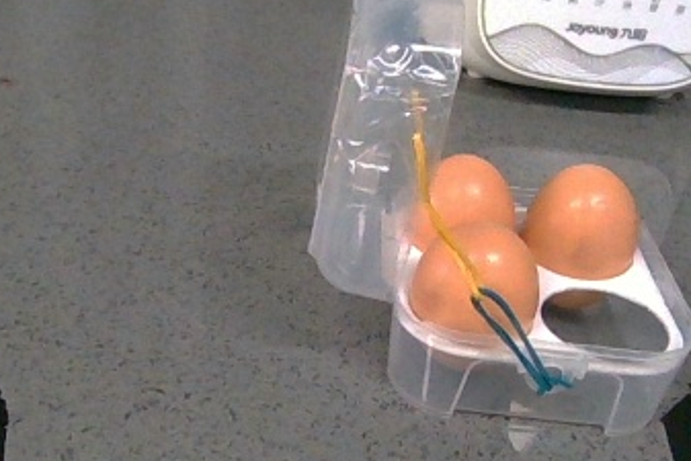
- Which way does the egg at column 495, row 248 travel if it's shoved inward, toward the photo's middle, left or right?
- left
- If the egg at column 495, row 248 were pushed sideways toward the image's nearest edge, would it go left or right?
- right
